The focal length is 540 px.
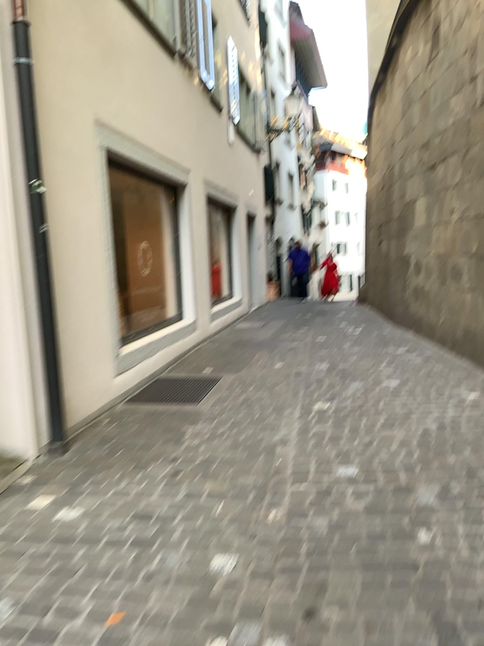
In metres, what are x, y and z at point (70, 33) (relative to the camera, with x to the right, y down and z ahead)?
(-1.19, -1.98, 3.76)

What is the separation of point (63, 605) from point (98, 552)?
330 mm

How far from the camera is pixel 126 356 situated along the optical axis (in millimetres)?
4844

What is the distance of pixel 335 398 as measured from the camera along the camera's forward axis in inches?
166

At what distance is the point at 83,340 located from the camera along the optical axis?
12.7 ft

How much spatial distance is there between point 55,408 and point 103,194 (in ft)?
6.10

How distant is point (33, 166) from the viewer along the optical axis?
3281 millimetres

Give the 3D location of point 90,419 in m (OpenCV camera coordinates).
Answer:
(-1.09, 0.74, 3.89)

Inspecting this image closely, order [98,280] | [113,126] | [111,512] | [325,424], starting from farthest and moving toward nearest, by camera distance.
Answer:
1. [113,126]
2. [98,280]
3. [325,424]
4. [111,512]

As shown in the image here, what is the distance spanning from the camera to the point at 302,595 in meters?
1.88

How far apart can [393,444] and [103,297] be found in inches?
94.2

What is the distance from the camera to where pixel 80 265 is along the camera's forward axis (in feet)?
12.8

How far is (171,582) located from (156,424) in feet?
6.12

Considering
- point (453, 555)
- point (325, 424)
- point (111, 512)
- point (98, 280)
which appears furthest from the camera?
point (98, 280)

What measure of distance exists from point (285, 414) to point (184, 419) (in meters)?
0.73

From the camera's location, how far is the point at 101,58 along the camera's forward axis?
4.30 meters

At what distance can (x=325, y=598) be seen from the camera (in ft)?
6.09

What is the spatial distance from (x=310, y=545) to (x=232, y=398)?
88.5 inches

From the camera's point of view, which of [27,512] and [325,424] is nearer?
[27,512]

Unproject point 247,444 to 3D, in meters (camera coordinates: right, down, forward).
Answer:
(0.04, 0.79, 3.32)

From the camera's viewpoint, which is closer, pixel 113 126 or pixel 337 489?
pixel 337 489

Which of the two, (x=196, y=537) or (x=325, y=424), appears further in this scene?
(x=325, y=424)

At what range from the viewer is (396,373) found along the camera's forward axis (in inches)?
190
